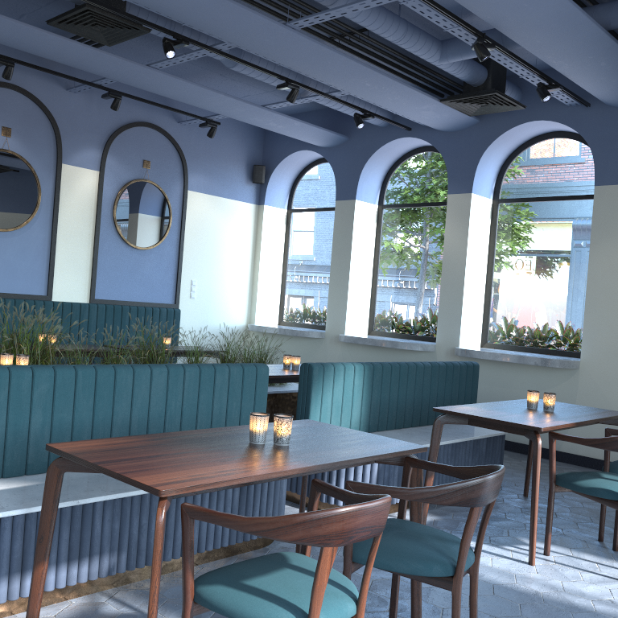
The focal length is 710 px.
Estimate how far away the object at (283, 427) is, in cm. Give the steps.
Edge pixels: (283, 413), (282, 445)
Actual span ≈ 13.2 cm
Span in the image = √((283 − 282)² + (445 − 413)²) = 32 px
Depth = focal length × actual span ÷ span in the image = 710 × 13.2 ÷ 32 = 292.9 cm
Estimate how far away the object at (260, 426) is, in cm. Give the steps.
Edge pixels: (259, 412), (257, 444)
Actual span ≈ 13.1 cm
Span in the image = √((259 − 257)² + (444 − 412)²) = 32 px
Depth = focal length × actual span ÷ span in the image = 710 × 13.1 ÷ 32 = 290.7 cm
